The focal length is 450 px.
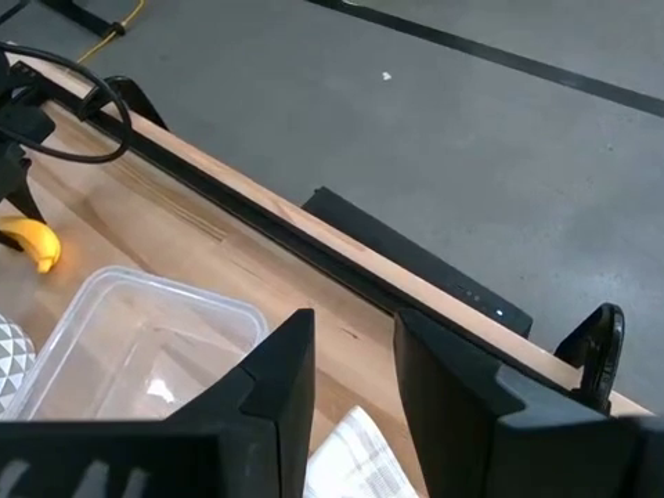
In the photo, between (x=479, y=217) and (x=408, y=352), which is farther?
(x=479, y=217)

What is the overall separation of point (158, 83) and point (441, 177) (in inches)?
51.09

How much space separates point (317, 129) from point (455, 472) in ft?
5.51

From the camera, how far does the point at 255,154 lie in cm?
165.7

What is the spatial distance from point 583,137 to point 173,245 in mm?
1496

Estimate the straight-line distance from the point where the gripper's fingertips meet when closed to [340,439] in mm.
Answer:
236

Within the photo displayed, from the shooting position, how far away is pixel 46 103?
23.13 inches

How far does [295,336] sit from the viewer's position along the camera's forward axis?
0.09 metres

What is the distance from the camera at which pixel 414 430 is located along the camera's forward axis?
90 mm

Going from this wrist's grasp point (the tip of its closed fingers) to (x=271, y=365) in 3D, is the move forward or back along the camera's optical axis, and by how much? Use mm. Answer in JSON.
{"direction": "back", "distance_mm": 35}

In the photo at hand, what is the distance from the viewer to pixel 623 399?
0.33 m

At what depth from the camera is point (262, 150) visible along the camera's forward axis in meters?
1.66

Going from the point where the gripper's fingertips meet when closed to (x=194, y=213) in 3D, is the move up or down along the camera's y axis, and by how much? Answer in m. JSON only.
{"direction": "up", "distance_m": 0.055}

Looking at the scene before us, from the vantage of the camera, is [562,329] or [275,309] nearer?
[275,309]

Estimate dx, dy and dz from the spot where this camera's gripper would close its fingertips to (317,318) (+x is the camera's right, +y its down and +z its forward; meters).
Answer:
(-0.020, 0.042, 0.281)

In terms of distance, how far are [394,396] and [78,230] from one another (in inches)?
14.64

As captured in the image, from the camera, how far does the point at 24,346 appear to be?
391 millimetres

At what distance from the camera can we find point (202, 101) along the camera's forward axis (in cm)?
183.4

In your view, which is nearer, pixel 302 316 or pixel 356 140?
pixel 302 316

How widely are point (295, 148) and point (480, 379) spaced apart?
1.63 m

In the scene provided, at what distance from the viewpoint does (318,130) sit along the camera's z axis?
5.494 ft

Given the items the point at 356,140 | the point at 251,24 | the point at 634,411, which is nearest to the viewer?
the point at 634,411

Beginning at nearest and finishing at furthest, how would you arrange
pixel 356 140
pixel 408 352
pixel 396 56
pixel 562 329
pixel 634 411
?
pixel 408 352, pixel 634 411, pixel 562 329, pixel 356 140, pixel 396 56

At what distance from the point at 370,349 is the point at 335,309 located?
0.152 ft

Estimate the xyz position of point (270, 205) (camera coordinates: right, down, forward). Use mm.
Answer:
(-61, -43, 438)

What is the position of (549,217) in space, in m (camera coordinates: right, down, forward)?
(0.659, -0.094, 1.378)

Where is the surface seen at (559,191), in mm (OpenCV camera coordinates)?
(709, -179, 1419)
